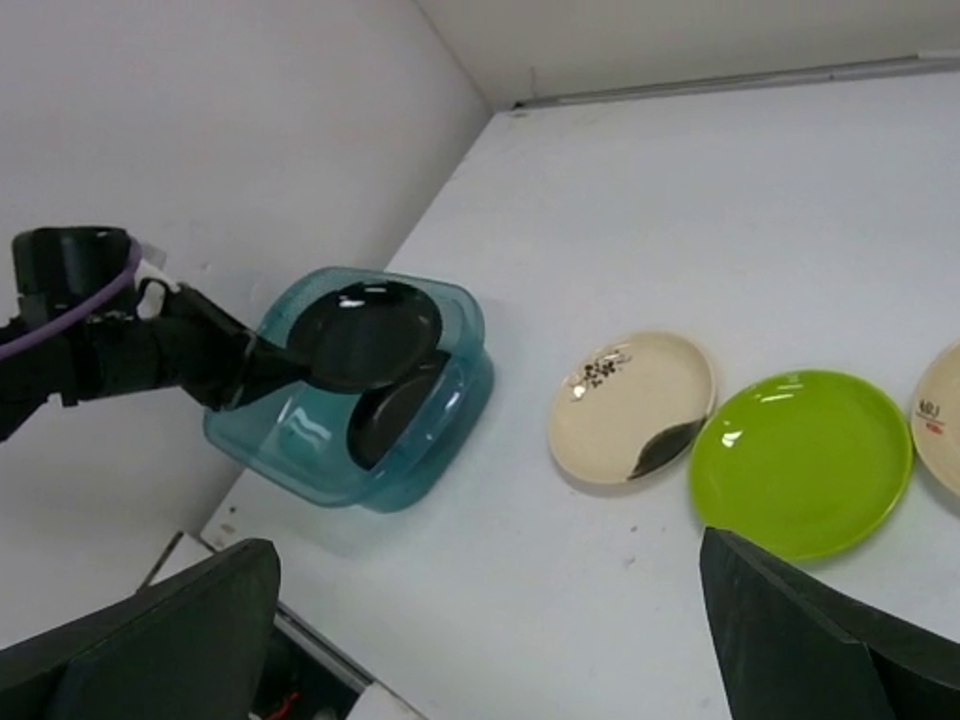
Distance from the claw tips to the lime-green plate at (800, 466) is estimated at 42.3 cm.
